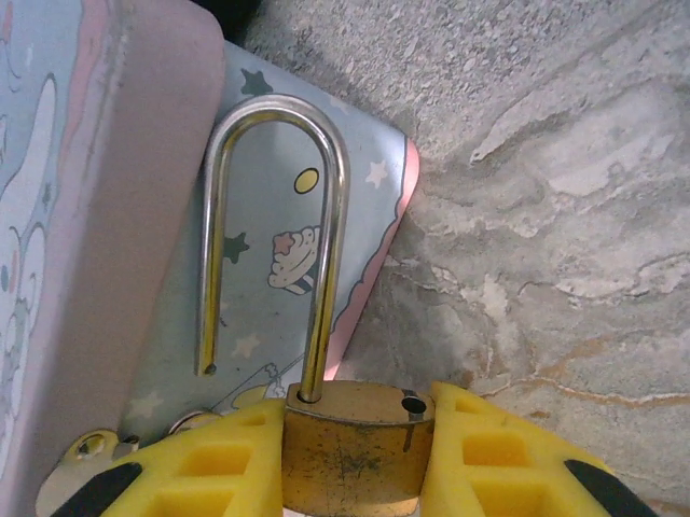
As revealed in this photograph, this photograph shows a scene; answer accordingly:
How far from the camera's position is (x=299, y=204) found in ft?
0.273

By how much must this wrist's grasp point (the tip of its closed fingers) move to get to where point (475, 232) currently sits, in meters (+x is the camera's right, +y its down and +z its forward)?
(0.029, -0.042, 0.004)

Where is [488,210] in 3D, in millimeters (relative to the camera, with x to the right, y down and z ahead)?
(32, -11, 96)

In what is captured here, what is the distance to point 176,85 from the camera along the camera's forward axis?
0.203 ft

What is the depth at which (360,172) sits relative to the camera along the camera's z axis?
0.293 ft

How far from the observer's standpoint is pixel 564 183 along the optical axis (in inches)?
3.36

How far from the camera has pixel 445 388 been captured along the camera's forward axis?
91mm

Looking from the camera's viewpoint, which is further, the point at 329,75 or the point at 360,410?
the point at 329,75

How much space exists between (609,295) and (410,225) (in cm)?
4.8

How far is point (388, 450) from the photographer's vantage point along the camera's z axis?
7.0cm

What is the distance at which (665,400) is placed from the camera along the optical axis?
71 millimetres

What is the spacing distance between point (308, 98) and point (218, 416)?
0.229ft

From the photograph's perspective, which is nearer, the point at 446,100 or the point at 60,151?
the point at 60,151

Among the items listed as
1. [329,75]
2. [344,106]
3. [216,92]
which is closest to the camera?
[216,92]

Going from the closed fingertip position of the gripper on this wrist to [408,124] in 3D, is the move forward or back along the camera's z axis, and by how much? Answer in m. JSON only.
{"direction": "forward", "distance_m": 0.020}

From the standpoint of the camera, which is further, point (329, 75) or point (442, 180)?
point (329, 75)

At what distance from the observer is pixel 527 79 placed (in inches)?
3.63

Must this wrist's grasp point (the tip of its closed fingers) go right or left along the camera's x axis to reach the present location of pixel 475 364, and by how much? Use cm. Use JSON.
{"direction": "right", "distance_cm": 2.8}

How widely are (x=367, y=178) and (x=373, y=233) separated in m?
0.017

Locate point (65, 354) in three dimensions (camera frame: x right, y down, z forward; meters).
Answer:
(-0.044, 0.015, 0.066)

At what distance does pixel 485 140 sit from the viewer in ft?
0.321

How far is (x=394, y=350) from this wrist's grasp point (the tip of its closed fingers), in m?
0.023

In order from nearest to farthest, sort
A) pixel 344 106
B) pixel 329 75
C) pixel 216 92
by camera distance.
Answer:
pixel 216 92 < pixel 344 106 < pixel 329 75

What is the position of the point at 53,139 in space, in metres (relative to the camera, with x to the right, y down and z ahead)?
(-0.048, -0.020, 0.068)

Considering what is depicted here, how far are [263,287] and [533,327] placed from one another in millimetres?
56

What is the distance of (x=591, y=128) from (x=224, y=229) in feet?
0.241

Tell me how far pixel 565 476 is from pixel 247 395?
6.6cm
